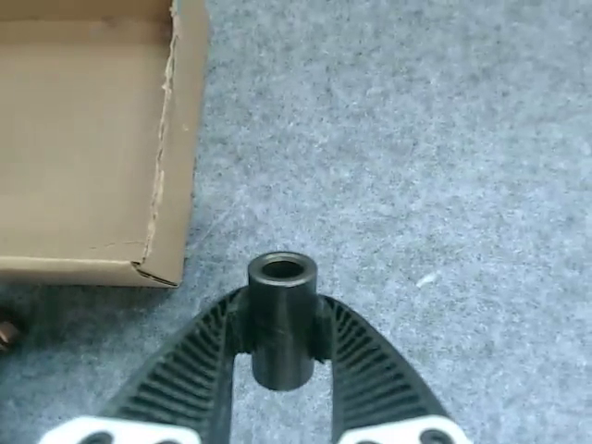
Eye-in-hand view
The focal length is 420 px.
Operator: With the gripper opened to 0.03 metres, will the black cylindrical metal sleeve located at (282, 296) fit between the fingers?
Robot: Yes
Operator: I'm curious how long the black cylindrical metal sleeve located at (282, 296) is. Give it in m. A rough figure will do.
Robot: 0.04 metres
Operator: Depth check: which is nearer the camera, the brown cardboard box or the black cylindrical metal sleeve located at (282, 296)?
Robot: The black cylindrical metal sleeve
